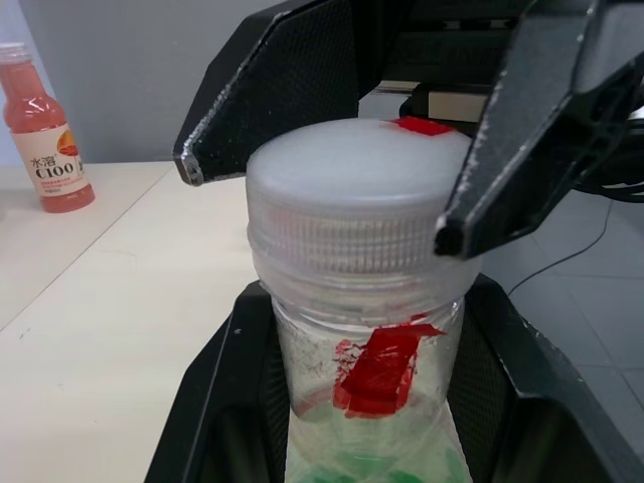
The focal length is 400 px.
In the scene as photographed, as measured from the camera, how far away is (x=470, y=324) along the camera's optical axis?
6.8 centimetres

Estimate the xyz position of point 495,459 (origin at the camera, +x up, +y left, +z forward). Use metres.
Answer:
(-0.034, -0.027, 0.061)

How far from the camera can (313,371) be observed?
0.065m

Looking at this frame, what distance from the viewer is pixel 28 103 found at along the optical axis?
46.2 centimetres

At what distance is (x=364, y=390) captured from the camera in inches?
2.50

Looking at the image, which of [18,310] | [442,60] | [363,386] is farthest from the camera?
[18,310]

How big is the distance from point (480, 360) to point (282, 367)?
3.3 centimetres

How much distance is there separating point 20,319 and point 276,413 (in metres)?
0.365

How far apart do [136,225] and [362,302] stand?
1.541 feet

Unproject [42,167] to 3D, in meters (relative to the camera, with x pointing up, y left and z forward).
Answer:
(0.087, 0.333, 0.478)

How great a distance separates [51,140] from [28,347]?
28.4cm

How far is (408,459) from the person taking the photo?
3.06 inches

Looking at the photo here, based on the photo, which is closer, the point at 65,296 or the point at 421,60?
the point at 421,60

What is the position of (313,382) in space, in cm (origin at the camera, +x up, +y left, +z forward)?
(-2.4, 0.1, 6.7)

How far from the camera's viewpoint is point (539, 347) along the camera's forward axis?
6.1cm

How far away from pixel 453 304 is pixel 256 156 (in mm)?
38

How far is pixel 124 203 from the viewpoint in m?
0.521

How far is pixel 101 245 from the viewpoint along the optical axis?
17.01 inches

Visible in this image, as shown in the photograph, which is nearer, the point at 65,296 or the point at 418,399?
the point at 418,399

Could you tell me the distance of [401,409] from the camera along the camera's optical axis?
0.067 m

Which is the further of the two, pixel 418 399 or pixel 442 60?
pixel 442 60

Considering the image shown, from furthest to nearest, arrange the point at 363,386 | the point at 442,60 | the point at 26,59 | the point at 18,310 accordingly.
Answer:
1. the point at 26,59
2. the point at 18,310
3. the point at 442,60
4. the point at 363,386

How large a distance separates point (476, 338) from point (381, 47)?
0.070m
